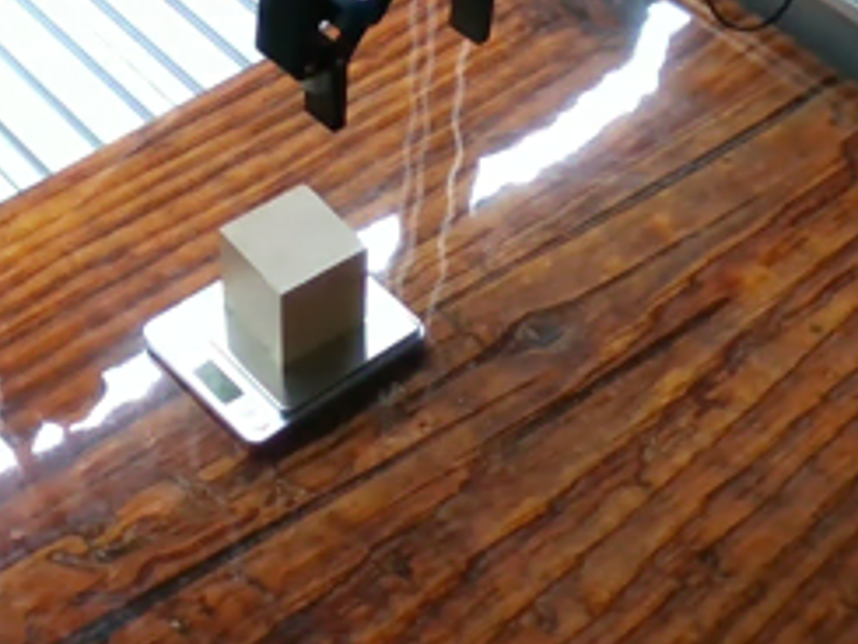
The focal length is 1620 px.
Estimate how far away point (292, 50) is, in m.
0.66
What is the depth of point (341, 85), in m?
0.70
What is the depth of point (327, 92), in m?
0.70
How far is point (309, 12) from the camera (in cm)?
65.1
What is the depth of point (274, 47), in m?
0.67
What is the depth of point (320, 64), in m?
0.69
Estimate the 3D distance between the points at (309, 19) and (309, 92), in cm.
5.5
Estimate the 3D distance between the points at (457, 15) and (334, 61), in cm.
10.3
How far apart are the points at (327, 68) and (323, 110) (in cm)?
2.3
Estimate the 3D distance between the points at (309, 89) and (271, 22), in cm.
4.1
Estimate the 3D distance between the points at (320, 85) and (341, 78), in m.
0.01
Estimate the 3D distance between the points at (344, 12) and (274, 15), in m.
0.03
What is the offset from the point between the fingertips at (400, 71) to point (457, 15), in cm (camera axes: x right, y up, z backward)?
2.7, 3.0, -1.7
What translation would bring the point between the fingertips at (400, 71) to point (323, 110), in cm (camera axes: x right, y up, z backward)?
-3.5, -2.4, 3.4
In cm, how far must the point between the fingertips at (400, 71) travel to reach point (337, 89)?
5.4
